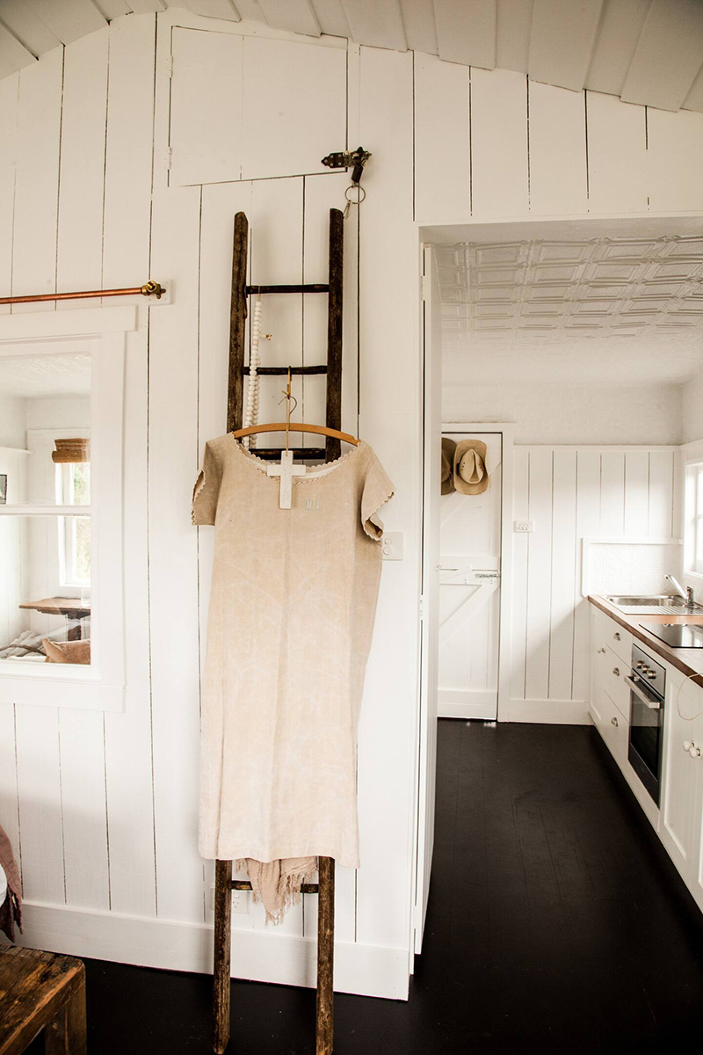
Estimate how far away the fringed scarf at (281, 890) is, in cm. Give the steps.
Edge pixels: (235, 863), (317, 863)
True size: about 21.3 cm
Size in the image = 317 - 235 = 82 px
Focal length: about 610 px
Depth = focal length * true size / size in the image = 610 * 21.3 / 82 = 158.5 cm
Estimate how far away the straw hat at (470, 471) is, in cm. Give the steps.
Edge pixels: (469, 439), (471, 495)
True size: about 36.6 cm
Size in the image = sqrt((471 - 469)^2 + (495 - 439)^2) = 56 px
Depth = focal length * true size / size in the image = 610 * 36.6 / 56 = 398.7 cm
